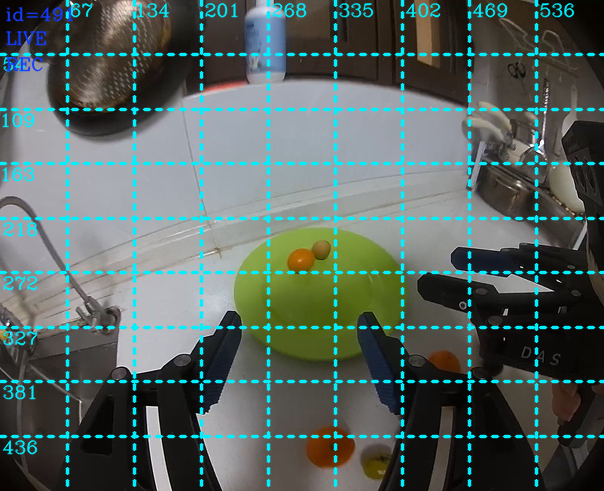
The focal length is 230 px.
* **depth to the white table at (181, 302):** 29 centimetres
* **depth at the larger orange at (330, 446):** 13 centimetres
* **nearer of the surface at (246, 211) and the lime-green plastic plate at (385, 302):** The lime-green plastic plate at (385, 302)
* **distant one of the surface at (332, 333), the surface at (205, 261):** The surface at (205, 261)
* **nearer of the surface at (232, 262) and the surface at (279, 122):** The surface at (279, 122)
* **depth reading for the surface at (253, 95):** 26 centimetres
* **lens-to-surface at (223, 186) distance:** 32 centimetres
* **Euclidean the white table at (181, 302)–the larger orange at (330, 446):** 26 centimetres
